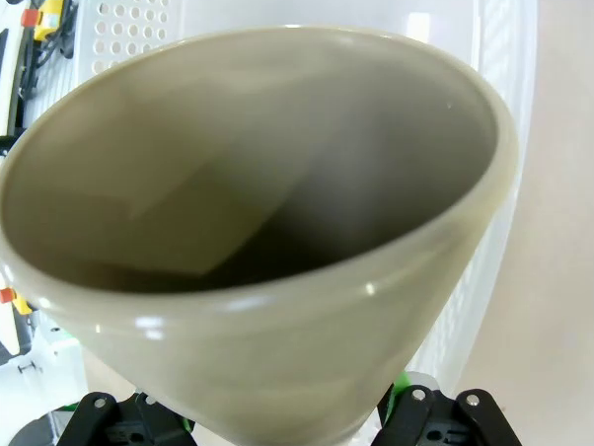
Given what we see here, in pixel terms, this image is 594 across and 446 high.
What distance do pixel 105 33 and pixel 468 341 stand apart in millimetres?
271

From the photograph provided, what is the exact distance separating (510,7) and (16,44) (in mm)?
903

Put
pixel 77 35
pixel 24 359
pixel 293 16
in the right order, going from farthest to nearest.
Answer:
pixel 24 359
pixel 293 16
pixel 77 35

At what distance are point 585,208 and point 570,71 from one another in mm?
76

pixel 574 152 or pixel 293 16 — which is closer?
pixel 574 152

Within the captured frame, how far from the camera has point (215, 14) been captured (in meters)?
0.232

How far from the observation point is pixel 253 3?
0.218 metres

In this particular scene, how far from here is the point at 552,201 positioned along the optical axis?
0.518 ft

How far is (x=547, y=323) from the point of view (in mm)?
163

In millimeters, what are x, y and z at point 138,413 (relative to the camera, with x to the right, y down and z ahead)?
(-44, 53, 83)

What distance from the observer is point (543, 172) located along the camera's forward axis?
159 millimetres

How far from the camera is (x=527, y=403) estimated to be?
0.554 feet

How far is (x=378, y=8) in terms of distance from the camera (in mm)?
185

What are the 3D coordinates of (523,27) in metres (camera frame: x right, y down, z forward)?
(0.127, -0.111, 0.151)

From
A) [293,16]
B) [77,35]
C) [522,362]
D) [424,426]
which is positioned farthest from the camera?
[293,16]

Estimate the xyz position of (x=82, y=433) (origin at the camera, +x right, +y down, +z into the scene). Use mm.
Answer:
(-55, 53, 69)

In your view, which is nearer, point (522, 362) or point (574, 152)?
point (574, 152)

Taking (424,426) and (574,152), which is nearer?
(424,426)

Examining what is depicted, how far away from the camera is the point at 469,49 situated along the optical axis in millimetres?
167

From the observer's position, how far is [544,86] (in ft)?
0.498

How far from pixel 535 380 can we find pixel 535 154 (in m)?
0.132

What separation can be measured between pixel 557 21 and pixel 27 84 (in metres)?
0.870

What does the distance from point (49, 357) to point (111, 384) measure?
266 millimetres
